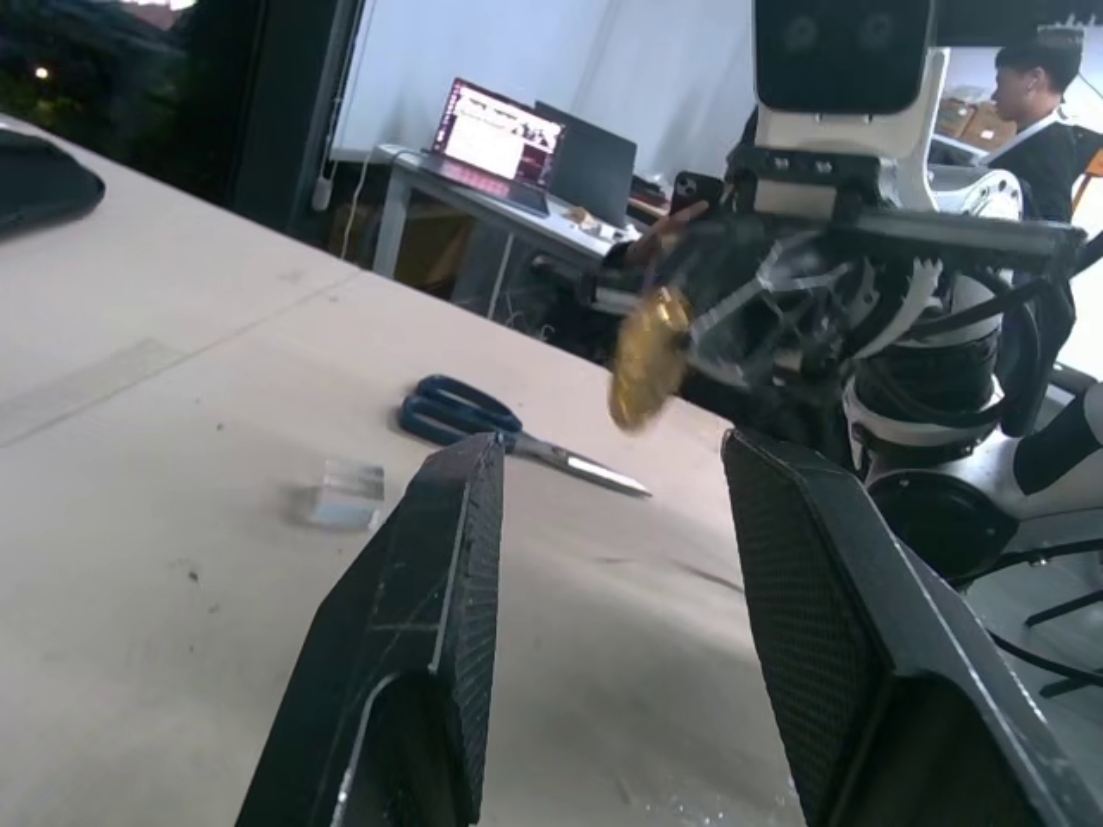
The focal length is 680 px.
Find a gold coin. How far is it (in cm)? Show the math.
Pixel: (648, 366)
Opposite edges: (616, 355), (684, 363)
Apparent span = √((684 - 616)² + (363 - 355)²) = 68 px
Actual span ≈ 1.1 cm
Depth = focal length · actual span / apparent span = 680 · 1.1 / 68 = 11.0 cm
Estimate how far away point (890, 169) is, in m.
0.163
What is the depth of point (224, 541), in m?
0.282
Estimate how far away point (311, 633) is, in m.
0.063
